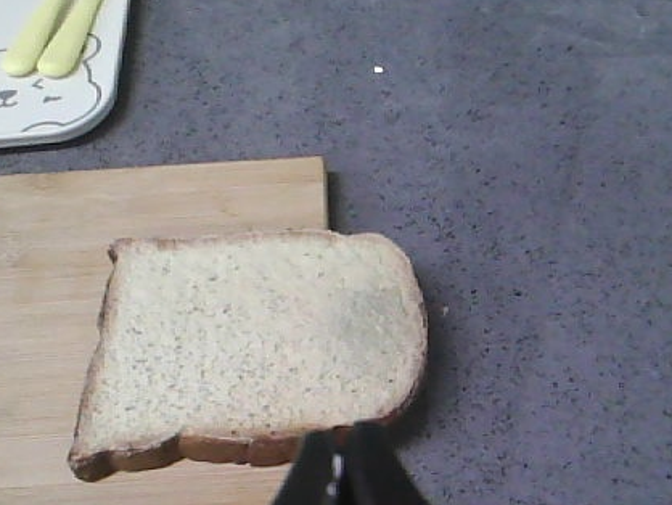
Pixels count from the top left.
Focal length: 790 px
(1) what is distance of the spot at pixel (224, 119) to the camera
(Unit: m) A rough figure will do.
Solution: ~0.46 m
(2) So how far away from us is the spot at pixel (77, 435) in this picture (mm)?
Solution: ~304 mm
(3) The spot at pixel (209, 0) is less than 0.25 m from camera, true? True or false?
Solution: false
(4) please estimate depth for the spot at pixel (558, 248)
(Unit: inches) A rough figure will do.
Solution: ~15 in
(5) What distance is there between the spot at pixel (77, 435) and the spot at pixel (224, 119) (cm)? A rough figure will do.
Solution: ~22 cm
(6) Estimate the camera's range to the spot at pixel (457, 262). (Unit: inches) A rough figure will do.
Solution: ~15 in
